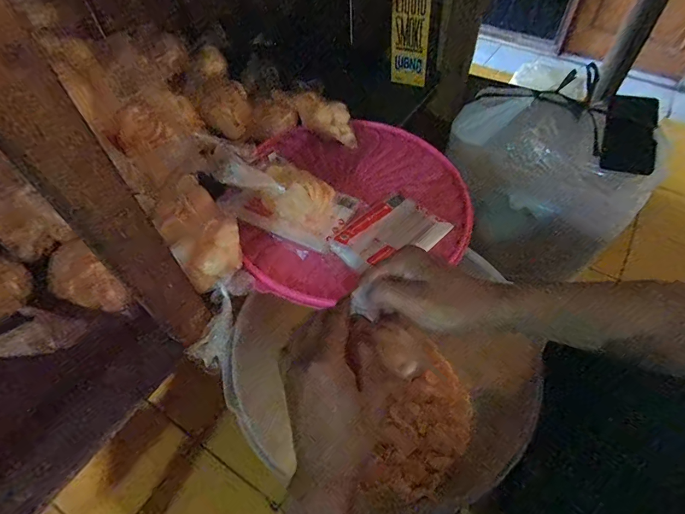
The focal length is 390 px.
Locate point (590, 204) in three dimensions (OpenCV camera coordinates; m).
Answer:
(0.425, -0.091, 0.638)

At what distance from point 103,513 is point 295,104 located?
74.2cm

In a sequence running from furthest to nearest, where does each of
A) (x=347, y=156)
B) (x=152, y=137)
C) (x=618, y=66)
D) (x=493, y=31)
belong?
(x=493, y=31) → (x=618, y=66) → (x=347, y=156) → (x=152, y=137)

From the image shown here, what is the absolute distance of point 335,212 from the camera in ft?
1.675

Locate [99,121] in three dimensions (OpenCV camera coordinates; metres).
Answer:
(-0.282, -0.159, 0.472)

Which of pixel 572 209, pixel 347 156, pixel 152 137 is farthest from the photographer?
pixel 572 209

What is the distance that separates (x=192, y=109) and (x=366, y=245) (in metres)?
0.328

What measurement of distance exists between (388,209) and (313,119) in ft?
0.598

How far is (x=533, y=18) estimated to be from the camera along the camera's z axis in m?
2.023

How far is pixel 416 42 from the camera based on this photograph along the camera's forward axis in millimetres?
641

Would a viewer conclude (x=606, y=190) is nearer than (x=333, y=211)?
No

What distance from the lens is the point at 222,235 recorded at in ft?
1.416

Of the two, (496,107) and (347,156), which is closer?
(347,156)

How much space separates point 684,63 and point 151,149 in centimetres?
221.7

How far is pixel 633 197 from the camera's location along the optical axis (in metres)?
0.596

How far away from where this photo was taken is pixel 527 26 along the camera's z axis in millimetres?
2100

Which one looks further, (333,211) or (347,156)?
(347,156)

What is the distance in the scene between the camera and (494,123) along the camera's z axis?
2.257 ft

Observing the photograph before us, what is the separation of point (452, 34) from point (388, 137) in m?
0.217

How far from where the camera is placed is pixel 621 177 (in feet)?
1.916

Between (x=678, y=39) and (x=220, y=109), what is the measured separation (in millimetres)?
1878

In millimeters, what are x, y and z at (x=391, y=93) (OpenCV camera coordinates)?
(94, -307, 722)

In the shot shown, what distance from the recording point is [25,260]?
0.473 metres
